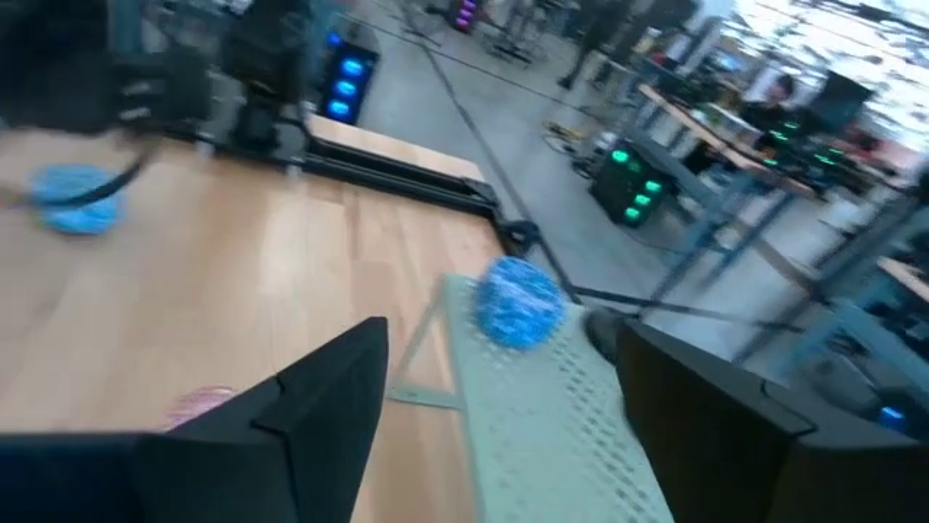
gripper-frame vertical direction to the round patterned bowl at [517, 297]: down
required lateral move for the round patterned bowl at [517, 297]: right
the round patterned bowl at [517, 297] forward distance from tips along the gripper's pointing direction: 0.184 m
